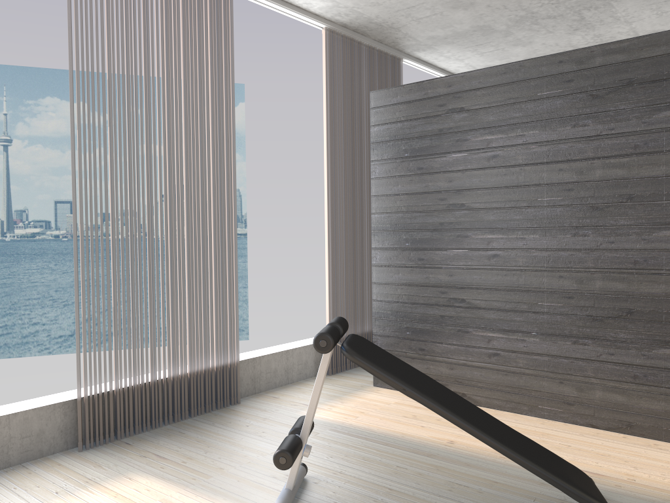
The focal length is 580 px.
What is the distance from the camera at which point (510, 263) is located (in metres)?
3.56

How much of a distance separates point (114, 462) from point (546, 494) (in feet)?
6.68

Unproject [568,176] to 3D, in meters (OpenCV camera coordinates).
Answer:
(1.34, -0.43, 3.33)

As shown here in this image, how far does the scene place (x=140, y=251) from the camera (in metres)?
3.28

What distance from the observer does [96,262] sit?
3.09 meters

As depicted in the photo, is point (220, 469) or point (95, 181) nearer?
point (220, 469)

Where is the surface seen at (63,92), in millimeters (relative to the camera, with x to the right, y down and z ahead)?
(-14002, -8172, 29886)

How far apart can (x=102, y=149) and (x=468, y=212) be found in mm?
30345

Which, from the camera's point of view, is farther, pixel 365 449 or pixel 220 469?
pixel 365 449

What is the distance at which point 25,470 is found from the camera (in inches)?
110

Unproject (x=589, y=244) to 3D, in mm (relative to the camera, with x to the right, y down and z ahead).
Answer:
(1432, -39, 3268)

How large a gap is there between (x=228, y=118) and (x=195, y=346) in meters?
1.49

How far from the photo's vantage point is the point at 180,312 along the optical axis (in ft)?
11.5

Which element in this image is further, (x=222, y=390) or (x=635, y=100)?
(x=222, y=390)

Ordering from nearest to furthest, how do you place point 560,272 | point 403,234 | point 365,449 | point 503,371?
point 365,449 < point 560,272 < point 503,371 < point 403,234

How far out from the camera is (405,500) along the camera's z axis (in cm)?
242

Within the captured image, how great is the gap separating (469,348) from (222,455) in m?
1.70

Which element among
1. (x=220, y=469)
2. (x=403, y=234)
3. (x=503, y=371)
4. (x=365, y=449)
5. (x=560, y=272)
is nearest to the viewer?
(x=220, y=469)

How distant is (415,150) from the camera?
3.97 metres

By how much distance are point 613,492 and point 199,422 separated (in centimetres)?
224

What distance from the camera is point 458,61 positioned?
5584 millimetres

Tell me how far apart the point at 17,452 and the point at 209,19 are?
270cm

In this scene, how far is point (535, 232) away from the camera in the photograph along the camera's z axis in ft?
11.3
